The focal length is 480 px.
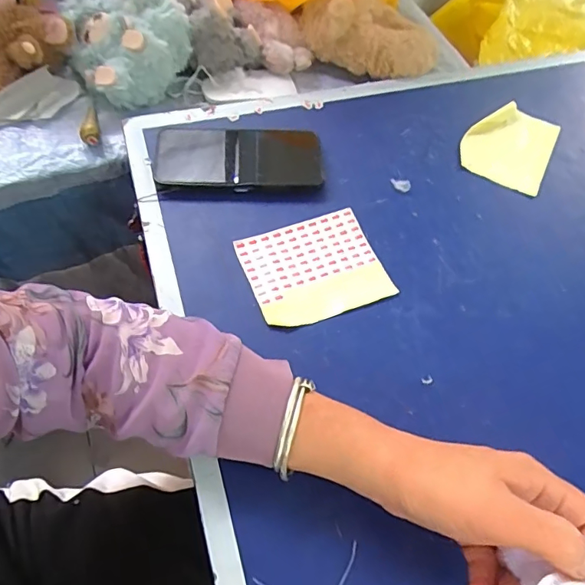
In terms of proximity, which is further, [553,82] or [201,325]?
[553,82]

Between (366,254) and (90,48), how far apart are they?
1.278 feet

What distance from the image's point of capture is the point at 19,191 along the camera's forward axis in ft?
1.58

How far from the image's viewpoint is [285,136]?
1.637ft

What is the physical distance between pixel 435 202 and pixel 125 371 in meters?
0.34

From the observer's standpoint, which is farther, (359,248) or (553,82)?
(553,82)

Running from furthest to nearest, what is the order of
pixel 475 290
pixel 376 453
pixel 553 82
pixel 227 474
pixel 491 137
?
pixel 553 82 > pixel 491 137 > pixel 475 290 > pixel 227 474 > pixel 376 453

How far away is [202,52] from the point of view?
55.6 cm

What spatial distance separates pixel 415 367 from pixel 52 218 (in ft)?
1.38

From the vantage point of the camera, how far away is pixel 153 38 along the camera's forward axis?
0.51 metres

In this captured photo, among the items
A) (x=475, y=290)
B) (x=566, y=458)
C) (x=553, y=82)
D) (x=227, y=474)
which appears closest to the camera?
(x=227, y=474)

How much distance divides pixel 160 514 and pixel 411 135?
45.8 cm

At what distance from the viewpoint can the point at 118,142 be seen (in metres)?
0.51

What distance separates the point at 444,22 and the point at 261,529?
1025 mm

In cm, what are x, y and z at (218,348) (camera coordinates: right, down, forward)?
(-4.9, 3.7, 31.6)

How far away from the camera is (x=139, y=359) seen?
30.8 centimetres

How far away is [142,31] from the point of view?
0.51 metres

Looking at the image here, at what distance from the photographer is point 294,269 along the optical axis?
0.43 metres

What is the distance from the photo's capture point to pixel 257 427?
30.0 centimetres

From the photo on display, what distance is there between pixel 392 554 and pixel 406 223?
0.939 ft

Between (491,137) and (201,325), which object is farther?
(491,137)

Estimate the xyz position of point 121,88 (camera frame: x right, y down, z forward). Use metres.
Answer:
(-0.183, -0.218, 0.506)

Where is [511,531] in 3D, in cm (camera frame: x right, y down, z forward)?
(11.1, 12.1, 24.4)
